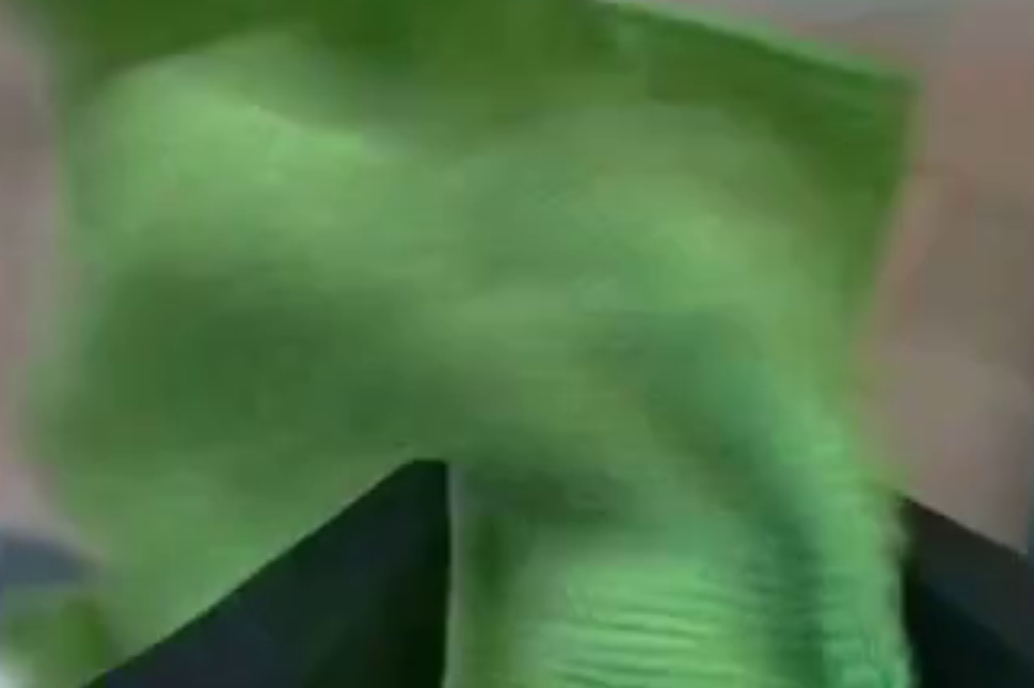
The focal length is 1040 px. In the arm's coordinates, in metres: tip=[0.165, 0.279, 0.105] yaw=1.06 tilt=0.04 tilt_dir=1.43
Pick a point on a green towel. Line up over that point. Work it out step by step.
Green towel: at (449, 296)
Going straight down, the gripper lands at: (637, 501)
Gap right in the picture ≈ -0.019 m
Gap up in the picture ≈ 0.019 m
Picture right, in the arm's axes = (cos(yaw), sin(yaw)) = (cos(1.06), sin(1.06)) = (0.489, 0.872)
Picture up, in the arm's axes = (-sin(yaw), cos(yaw)) = (-0.872, 0.489)
Move = gap right × picture right + gap up × picture up = -0.019 × (0.489, 0.872) + 0.019 × (-0.872, 0.489) = (-0.026, -0.007) m
Target = tip + move = (0.165, 0.279) + (-0.026, -0.007) = (0.139, 0.272) m
Distance to move = √((-0.026)² + (-0.007)²) = 0.027 m
Lined up before the move (within 0.02 m)? 0.027 ≥ 0.02, so no
